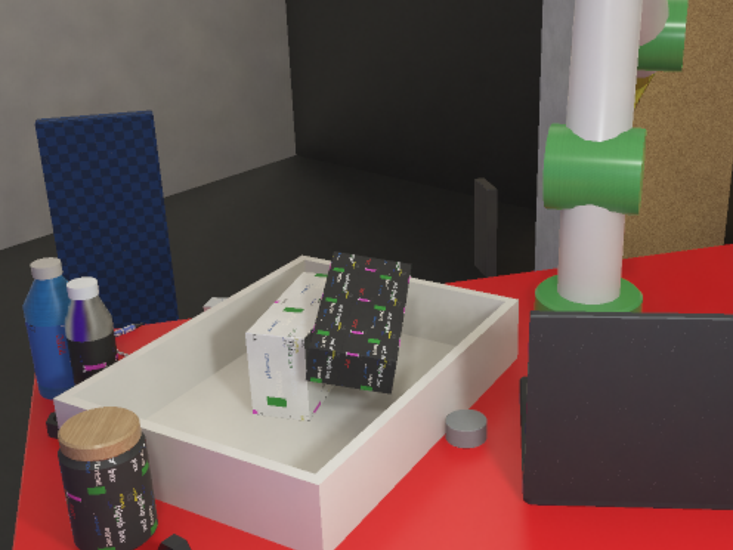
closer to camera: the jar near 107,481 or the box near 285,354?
the jar

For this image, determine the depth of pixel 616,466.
83.7 cm

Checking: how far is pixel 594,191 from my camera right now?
110.9 cm

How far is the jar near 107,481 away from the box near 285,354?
24.2 cm

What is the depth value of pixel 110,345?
105.1 cm

